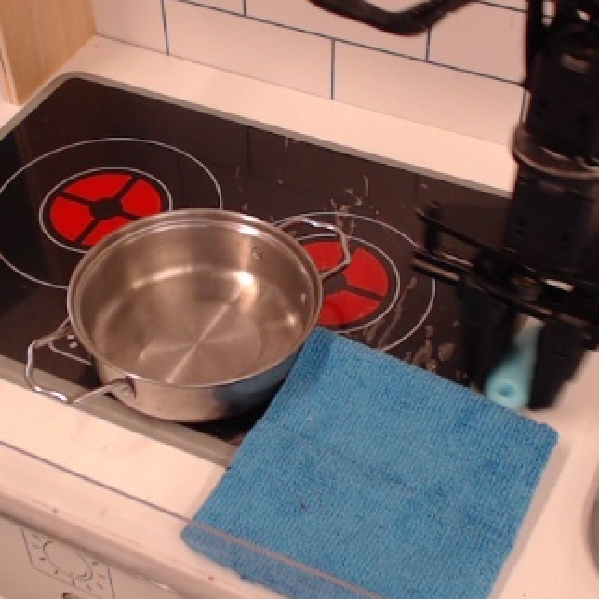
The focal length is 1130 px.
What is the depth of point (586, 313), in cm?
40.4
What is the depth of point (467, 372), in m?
0.443
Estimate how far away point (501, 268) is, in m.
0.421
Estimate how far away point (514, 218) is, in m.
0.396
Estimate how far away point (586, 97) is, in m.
0.357
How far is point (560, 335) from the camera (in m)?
0.407
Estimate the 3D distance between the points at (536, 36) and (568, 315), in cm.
10.0
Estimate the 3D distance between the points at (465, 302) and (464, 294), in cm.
0.3
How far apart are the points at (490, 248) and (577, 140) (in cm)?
5.8
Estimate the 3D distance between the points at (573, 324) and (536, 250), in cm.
3.0
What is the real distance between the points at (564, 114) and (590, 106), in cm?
1.0
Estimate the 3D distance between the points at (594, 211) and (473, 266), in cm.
5.5
